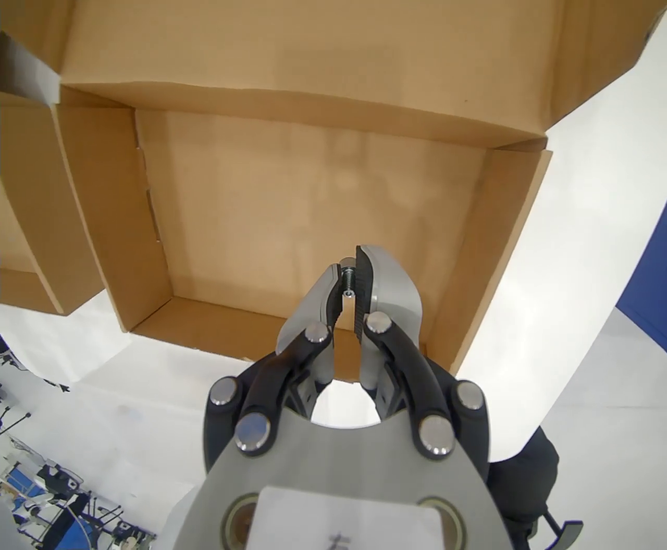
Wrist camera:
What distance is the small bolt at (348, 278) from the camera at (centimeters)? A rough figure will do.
Looks like 13 cm.
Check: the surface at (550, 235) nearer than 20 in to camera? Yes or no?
yes
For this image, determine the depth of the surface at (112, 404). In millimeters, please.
It's about 303 mm away.
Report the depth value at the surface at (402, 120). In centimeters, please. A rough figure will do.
That's 15 cm.
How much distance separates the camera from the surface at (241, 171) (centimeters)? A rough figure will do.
Looks like 22 cm.
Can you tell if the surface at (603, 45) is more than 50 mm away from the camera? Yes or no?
yes
